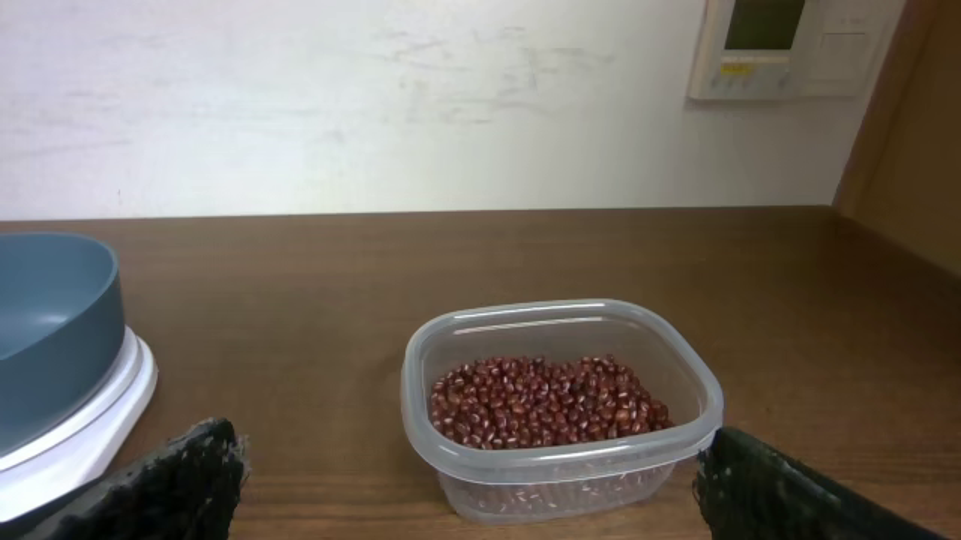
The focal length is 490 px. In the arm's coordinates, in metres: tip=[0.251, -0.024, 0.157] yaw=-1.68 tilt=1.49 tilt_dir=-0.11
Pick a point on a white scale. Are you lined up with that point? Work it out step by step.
White scale: at (65, 458)
Where the gripper would land if lowered straight down: below the picture
Error right in the picture ≈ -0.226 m
Error up in the picture ≈ 0.113 m
Picture right, in the arm's axes = (cos(yaw), sin(yaw)) = (cos(-1.68), sin(-1.68)) = (-0.109, -0.994)
Picture up, in the arm's axes = (-sin(yaw), cos(yaw)) = (0.994, -0.109)
Move = error right × picture right + error up × picture up = -0.226 × (-0.109, -0.994) + 0.113 × (0.994, -0.109) = (0.137, 0.212) m
Target = tip + move = (0.251, -0.024) + (0.137, 0.212) = (0.388, 0.188) m
Distance to move = √(0.137² + 0.212²) = 0.252 m
Lined up (within 0.02 m)? 0.252 ≥ 0.02, so no
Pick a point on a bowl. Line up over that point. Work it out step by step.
Bowl: at (559, 336)
Where the gripper would land if lowered straight down: below the picture
Error right in the picture ≈ 0.052 m
Error up in the picture ≈ 0.187 m
Picture right, in the arm's axes = (cos(yaw), sin(yaw)) = (cos(-1.68), sin(-1.68)) = (-0.109, -0.994)
Picture up, in the arm's axes = (-sin(yaw), cos(yaw)) = (0.994, -0.109)
Move = error right × picture right + error up × picture up = 0.052 × (-0.109, -0.994) + 0.187 × (0.994, -0.109) = (0.180, -0.072) m
Target = tip + move = (0.251, -0.024) + (0.180, -0.072) = (0.431, -0.096) m
Distance to move = √(0.180² + (-0.072)²) = 0.194 m
Already lined up (within 0.02 m)? 0.194 ≥ 0.02, so no
